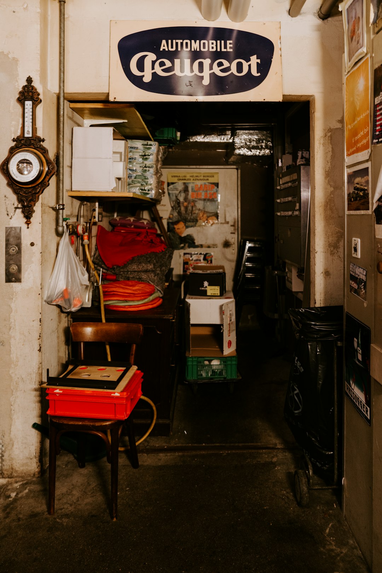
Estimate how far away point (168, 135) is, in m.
3.781
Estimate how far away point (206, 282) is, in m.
3.621
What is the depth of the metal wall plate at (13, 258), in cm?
239.5
